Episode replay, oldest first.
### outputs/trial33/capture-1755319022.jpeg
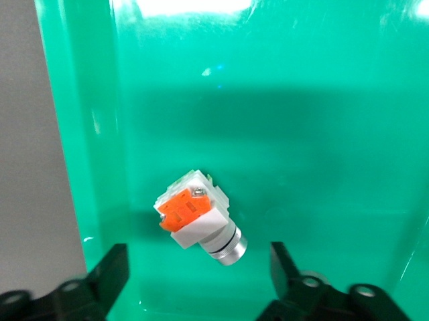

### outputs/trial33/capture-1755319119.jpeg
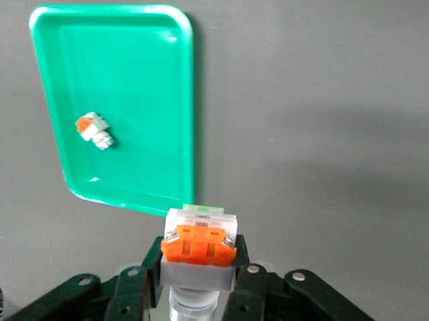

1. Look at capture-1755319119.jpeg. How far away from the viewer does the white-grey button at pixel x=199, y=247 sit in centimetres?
Approx. 12.5cm
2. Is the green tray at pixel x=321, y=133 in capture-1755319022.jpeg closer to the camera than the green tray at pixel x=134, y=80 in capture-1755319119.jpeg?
Yes
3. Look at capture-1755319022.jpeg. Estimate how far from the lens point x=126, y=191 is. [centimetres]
Approx. 18.6cm
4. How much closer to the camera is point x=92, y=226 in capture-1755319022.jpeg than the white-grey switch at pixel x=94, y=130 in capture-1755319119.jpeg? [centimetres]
26.8cm
